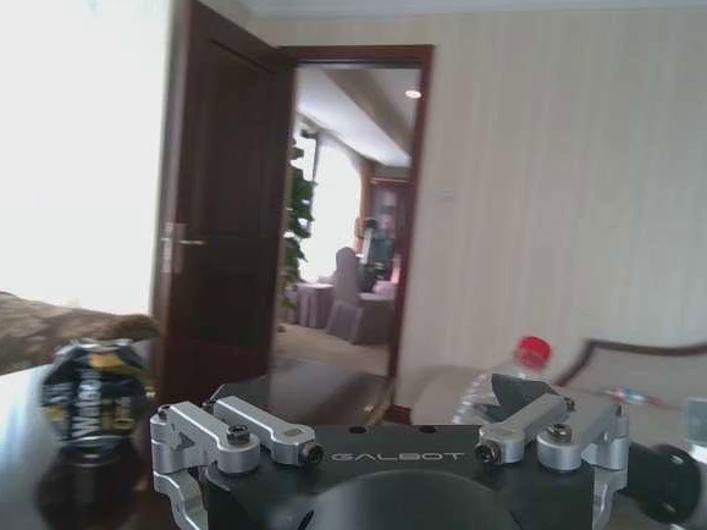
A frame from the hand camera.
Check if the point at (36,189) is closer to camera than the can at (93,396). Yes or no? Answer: no
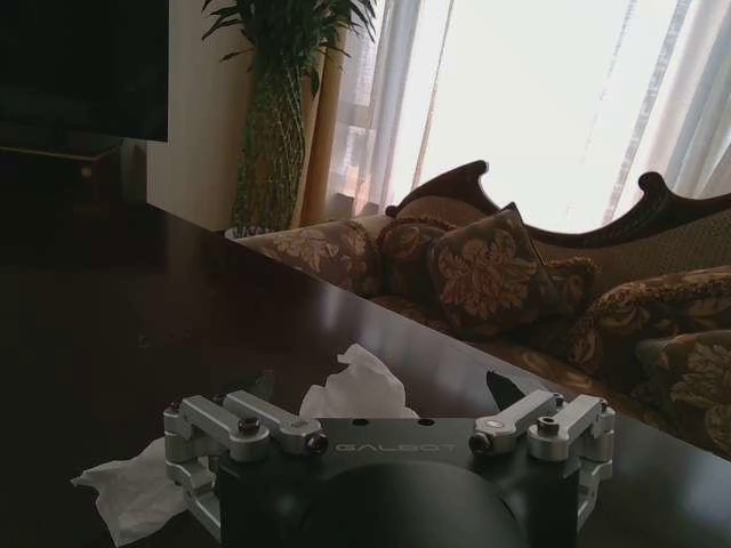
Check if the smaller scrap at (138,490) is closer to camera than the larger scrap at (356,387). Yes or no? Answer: yes
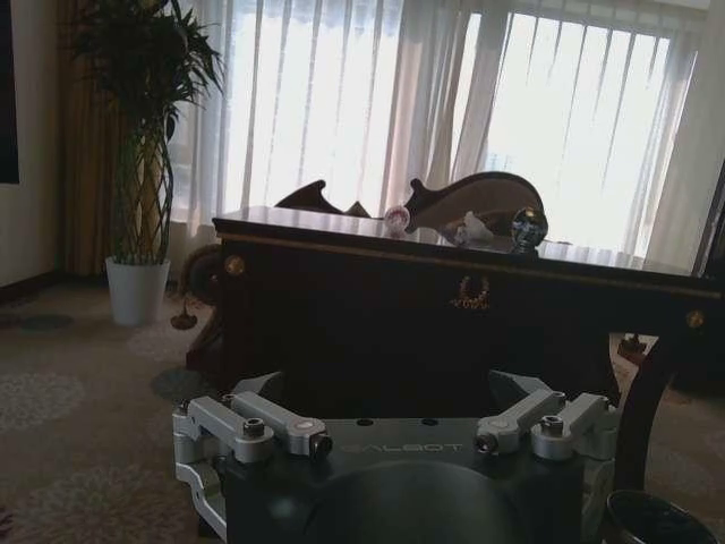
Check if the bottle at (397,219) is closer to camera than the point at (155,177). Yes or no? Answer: yes
